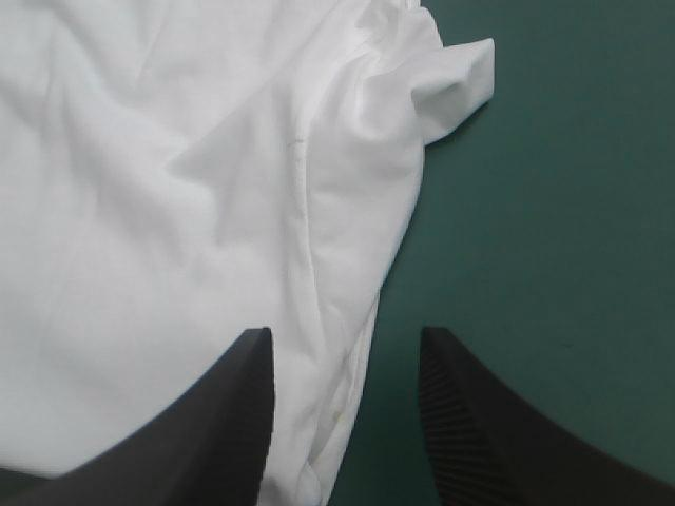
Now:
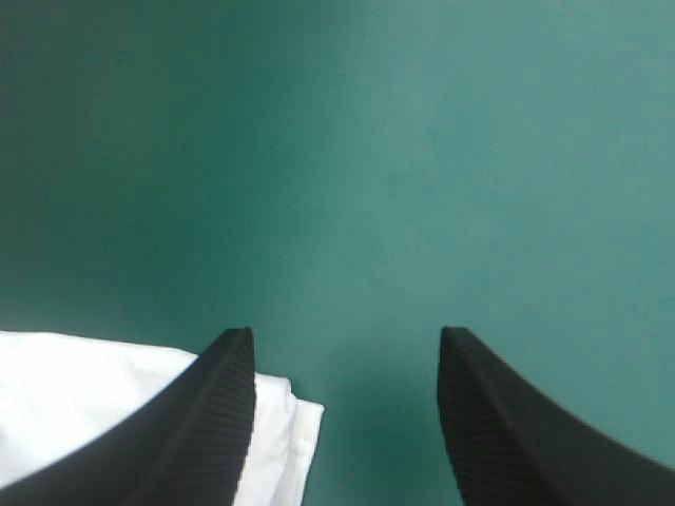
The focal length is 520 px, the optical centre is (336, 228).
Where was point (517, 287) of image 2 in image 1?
out of view
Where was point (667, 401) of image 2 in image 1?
out of view
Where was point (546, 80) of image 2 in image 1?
out of view
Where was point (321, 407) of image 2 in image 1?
out of view
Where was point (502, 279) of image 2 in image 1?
out of view
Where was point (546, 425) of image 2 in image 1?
on the gripper
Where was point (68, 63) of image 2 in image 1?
out of view
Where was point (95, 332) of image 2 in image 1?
out of view
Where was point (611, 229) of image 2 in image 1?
out of view
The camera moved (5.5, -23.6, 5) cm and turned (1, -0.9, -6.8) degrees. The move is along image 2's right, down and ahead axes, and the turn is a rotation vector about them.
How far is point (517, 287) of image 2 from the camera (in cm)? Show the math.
Match in image 1: out of view, so can't triangulate
Depth by eye ~ 25.5 cm
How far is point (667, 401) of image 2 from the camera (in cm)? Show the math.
Match in image 1: out of view, so can't triangulate
Depth by eye ~ 23.5 cm
